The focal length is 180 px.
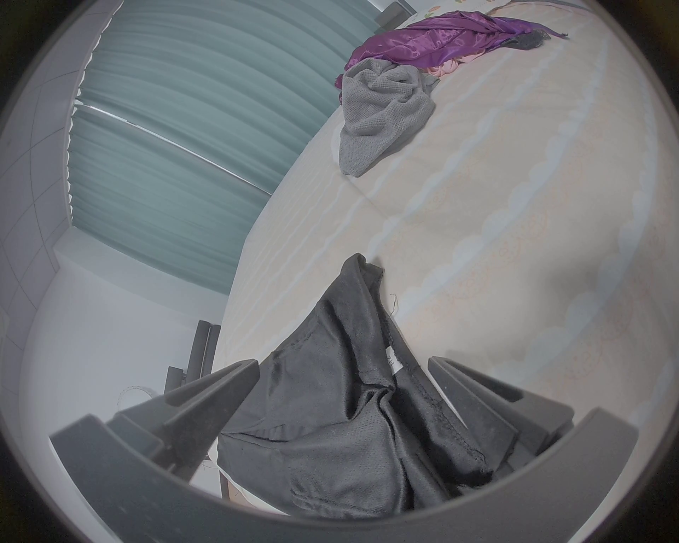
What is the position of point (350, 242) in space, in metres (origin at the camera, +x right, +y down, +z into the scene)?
(0.014, -0.036, 0.222)

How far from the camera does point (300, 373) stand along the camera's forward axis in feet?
0.573

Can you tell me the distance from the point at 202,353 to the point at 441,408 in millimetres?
2497

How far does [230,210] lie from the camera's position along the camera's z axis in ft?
4.953

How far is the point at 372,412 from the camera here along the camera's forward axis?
97 millimetres

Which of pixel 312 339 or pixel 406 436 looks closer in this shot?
pixel 406 436

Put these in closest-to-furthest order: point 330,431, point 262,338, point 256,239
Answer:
point 330,431 → point 262,338 → point 256,239

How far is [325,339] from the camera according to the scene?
164 millimetres

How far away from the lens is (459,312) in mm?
102

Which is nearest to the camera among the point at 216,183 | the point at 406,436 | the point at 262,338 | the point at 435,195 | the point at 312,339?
the point at 406,436

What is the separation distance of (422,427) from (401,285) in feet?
0.334

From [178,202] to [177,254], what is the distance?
2.299ft

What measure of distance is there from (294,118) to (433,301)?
1.529 metres

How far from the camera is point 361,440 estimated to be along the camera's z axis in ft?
0.321

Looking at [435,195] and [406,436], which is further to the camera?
[435,195]

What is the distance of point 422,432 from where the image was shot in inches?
3.19

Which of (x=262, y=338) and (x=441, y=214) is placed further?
(x=262, y=338)

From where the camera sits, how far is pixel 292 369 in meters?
0.186

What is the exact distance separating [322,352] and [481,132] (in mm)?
261

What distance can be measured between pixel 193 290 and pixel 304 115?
2350mm

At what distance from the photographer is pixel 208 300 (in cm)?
209.8

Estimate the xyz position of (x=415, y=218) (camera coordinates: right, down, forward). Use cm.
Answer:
(7.0, -4.9, 15.7)

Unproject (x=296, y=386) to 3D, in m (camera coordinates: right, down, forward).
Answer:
(-0.045, 0.120, 0.170)
